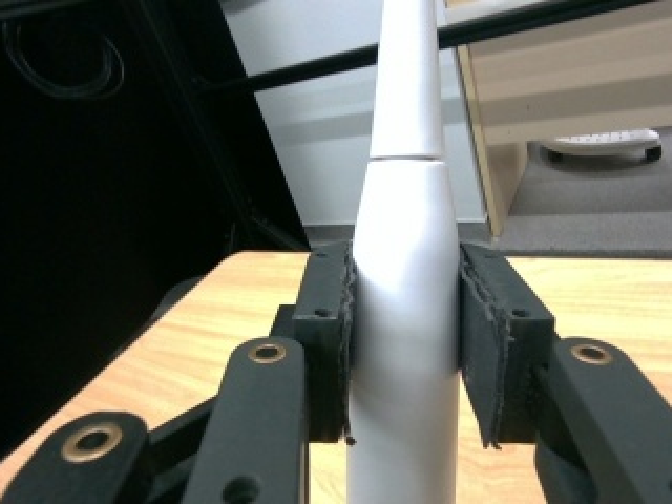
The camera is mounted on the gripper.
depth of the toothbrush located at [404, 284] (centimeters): 9
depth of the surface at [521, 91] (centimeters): 122
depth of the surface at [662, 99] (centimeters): 107
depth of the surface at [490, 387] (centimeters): 8
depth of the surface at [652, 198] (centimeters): 137
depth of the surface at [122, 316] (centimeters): 136
